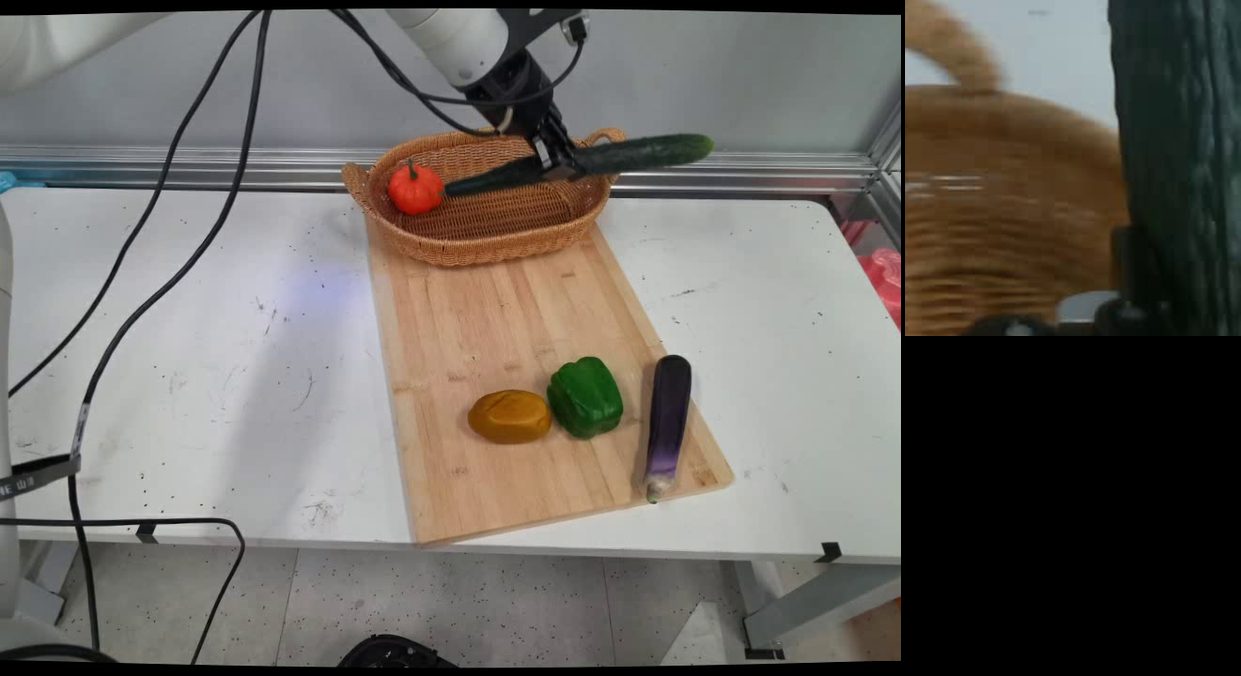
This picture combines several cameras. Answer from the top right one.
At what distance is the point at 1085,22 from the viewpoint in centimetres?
42.5

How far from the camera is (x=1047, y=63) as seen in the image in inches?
16.61

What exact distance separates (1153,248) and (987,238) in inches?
8.98

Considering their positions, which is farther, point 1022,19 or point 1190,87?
point 1022,19

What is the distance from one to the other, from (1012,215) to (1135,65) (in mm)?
222

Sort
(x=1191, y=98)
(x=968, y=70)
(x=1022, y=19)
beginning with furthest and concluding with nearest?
(x=1022, y=19), (x=968, y=70), (x=1191, y=98)

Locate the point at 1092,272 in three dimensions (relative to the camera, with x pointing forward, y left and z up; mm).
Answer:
(365, -7, -37)

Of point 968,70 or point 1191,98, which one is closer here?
point 1191,98

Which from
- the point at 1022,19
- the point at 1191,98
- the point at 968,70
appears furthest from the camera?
the point at 1022,19

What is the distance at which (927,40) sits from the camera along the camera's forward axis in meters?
0.319

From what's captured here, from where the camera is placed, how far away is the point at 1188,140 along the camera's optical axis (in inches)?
5.79

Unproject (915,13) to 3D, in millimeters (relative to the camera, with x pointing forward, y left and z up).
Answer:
(316, 50, 49)

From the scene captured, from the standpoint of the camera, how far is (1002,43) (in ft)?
1.413

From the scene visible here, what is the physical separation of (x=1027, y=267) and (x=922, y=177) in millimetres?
51

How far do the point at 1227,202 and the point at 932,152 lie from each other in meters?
0.229

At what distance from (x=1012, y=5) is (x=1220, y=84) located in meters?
0.299

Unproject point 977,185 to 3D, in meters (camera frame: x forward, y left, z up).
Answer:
(0.369, 0.035, -0.006)

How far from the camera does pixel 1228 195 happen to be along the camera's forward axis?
0.147m

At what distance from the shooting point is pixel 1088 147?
0.336 metres

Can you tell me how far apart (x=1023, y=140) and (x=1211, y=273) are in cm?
20.6

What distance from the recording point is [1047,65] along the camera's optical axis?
1.383 ft

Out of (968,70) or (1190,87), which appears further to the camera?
(968,70)

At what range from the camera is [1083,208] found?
14.11 inches
